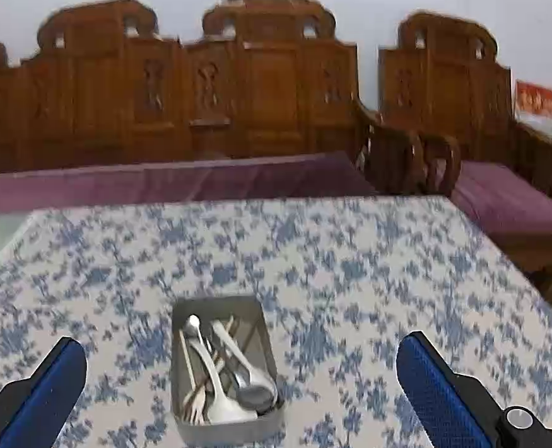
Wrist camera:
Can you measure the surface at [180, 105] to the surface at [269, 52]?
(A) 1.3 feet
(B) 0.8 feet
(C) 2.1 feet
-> A
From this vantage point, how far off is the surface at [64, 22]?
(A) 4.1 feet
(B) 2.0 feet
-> A
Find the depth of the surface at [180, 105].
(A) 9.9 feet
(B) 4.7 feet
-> B
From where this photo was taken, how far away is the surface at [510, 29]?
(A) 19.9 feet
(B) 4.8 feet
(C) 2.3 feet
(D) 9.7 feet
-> B
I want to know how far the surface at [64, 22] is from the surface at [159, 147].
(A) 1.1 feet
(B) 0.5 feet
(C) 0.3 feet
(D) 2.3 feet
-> D
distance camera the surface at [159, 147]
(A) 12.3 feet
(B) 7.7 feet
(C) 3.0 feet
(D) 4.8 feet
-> D
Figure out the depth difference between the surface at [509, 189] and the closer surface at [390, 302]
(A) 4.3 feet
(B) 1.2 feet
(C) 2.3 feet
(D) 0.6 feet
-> C
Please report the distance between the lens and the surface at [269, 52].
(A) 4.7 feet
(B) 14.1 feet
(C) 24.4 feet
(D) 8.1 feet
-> A
